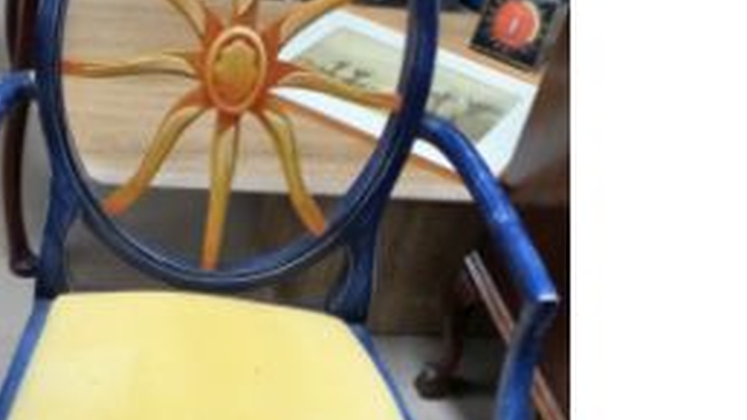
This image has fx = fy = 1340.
**Question:** So how far away from us is the blue painted chair in this picture?
1. 1.31 meters
2. 2.49 meters
3. 4.72 meters
**Answer:** 1

**Question:** Distance between the blue painted chair at pixel <221, 386> and the carved center medallion at pixel <235, 70> please
1. 2.49 meters
2. 0.34 meters
3. 1.28 meters
4. 0.66 meters
**Answer:** 2

**Question:** Depth reading at the carved center medallion?
1. 0.67 meters
2. 1.41 meters
**Answer:** 2

**Question:** Pixel <47, 389> is how far from the camera?
1. 1.30 meters
2. 2.73 meters
3. 0.62 meters
4. 5.74 meters
**Answer:** 1

**Question:** What is the distance between pixel <207, 409> and pixel <108, 360>, measured point to point?
1. 0.12 meters
2. 0.07 meters
**Answer:** 1

**Question:** I'd like the distance from the camera to pixel <207, 409>.
1. 1.28 meters
2. 0.57 meters
3. 0.85 meters
**Answer:** 1

**Question:** Give the depth of pixel <108, 360> relative to the camera.
1. 2.17 meters
2. 1.33 meters
**Answer:** 2

